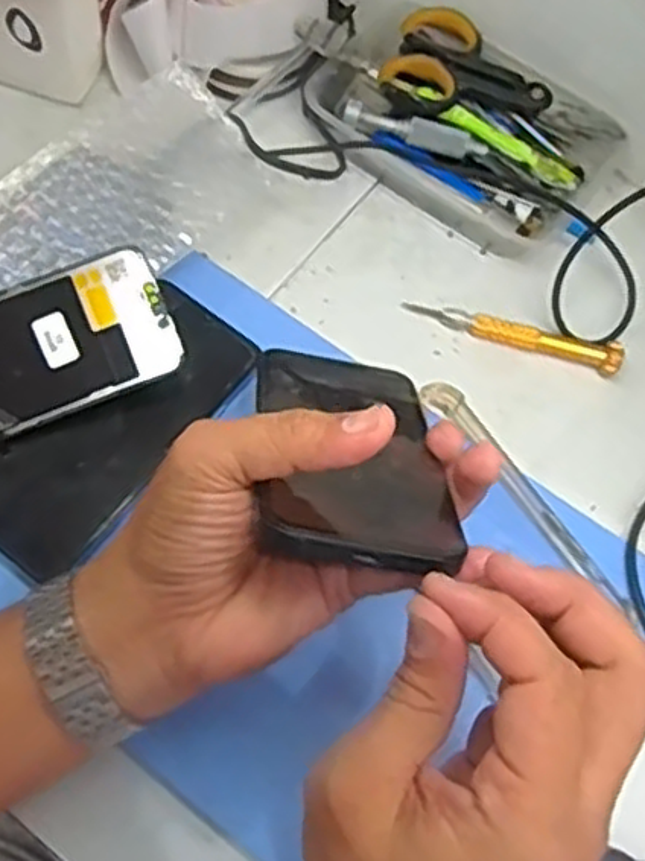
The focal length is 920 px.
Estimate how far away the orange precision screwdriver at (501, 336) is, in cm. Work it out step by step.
Edge pixels: (401, 305), (625, 356)
Real size across the line of sight ≈ 12.5 cm
Size in the image = sqrt((625 - 401)^2 + (356 - 305)^2) = 230 px
Depth = focal length * real size / size in the image = 920 * 12.5 / 230 = 50.0 cm
